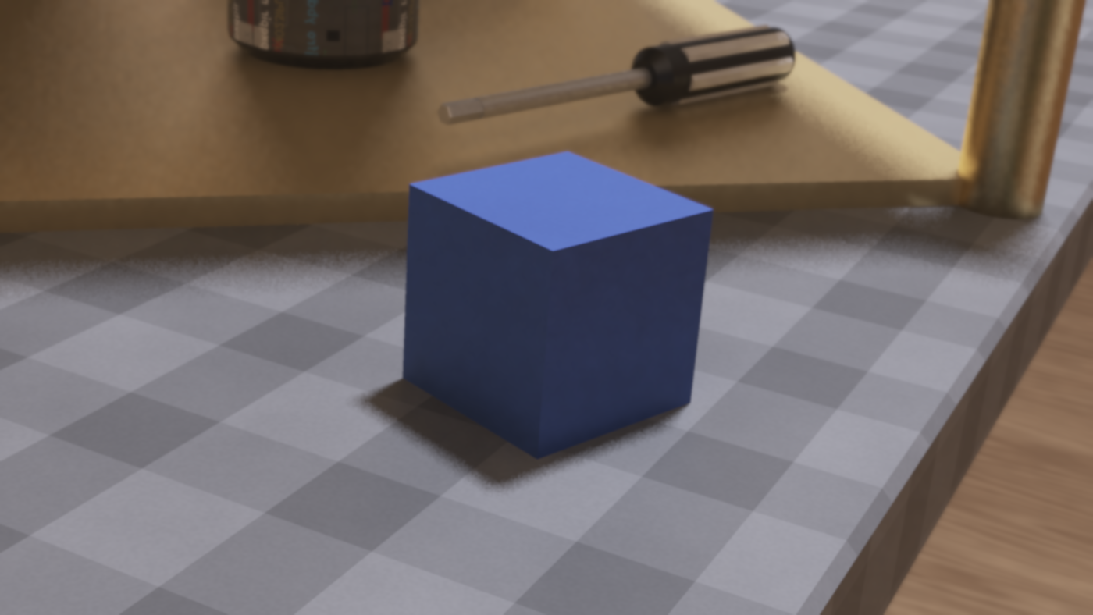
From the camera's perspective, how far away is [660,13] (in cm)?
51.3

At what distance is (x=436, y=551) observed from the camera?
8.39 inches

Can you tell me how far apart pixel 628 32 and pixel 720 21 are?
41 mm

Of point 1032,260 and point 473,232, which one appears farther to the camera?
point 1032,260

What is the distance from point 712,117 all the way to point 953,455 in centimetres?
14.4

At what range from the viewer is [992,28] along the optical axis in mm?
352

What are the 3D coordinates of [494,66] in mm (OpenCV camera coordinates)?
(-15, -68, 433)

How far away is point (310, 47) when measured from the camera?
0.411 metres

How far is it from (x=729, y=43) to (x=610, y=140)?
58 mm

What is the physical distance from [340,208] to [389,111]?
64mm

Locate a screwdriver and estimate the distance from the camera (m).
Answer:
[658,75], 0.396 m

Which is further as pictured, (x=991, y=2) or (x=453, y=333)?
(x=991, y=2)

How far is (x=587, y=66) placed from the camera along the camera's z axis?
440 mm

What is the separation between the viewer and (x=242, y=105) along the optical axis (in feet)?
1.250

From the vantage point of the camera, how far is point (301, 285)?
29.6cm

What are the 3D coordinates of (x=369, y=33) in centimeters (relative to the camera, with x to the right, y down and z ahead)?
(-4.7, -7.3, 41.4)

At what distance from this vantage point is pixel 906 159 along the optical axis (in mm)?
378

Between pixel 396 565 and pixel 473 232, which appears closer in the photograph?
pixel 396 565
